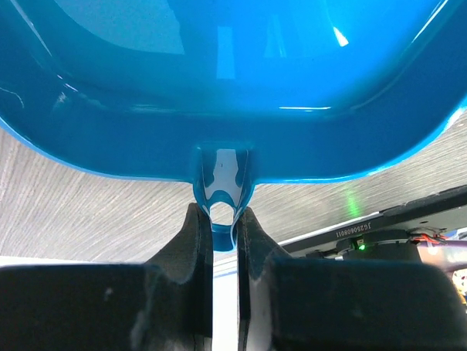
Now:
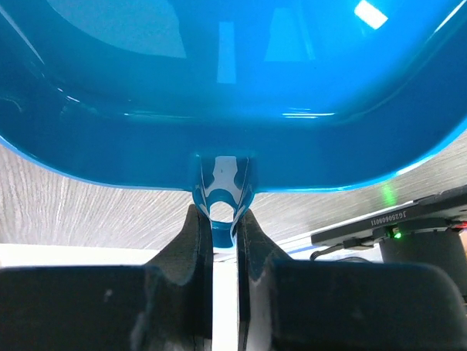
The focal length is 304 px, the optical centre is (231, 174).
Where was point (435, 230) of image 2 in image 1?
[397, 241]
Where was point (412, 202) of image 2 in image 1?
[378, 213]
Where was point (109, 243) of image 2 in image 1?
[52, 252]
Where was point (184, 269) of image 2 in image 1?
on the gripper
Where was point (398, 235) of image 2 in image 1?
[362, 247]
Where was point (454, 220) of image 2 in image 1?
[412, 233]
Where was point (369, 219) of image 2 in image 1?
[334, 231]
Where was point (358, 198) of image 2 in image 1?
[329, 206]
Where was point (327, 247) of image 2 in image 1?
hidden
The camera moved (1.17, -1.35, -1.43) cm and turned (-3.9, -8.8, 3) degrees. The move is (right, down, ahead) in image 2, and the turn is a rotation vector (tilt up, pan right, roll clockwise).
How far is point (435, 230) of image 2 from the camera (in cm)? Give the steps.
Same point in image 1: (397, 241)
Lens distortion: small
With the camera's turn undone = (397, 241) rotated by (3.9, 8.8, -3) degrees = (464, 215)
Parallax in x = 464 − 435 = 29 px
Pixels from centre = 464 − 231 = 233 px
Depth = (focal length × move right − pixels from centre × move ahead) ÷ parallax = (304 × 1.17 − 233 × (-1.43)) ÷ 29 = (355.68 − (-333.19)) ÷ 29 = 688.87 ÷ 29 = 23.8 cm
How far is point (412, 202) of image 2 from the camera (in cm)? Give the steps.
Same point in image 1: (378, 213)
Lens distortion: small
With the camera's turn undone = (378, 213) rotated by (3.9, 8.8, -3) degrees = (441, 185)
Parallax in x = 441 − 412 = 29 px
Pixels from centre = 441 − 231 = 210 px
Depth = (focal length × move right − pixels from centre × move ahead) ÷ parallax = (304 × 1.17 − 210 × (-1.43)) ÷ 29 = (355.68 − (-300.3)) ÷ 29 = 655.98 ÷ 29 = 22.6 cm
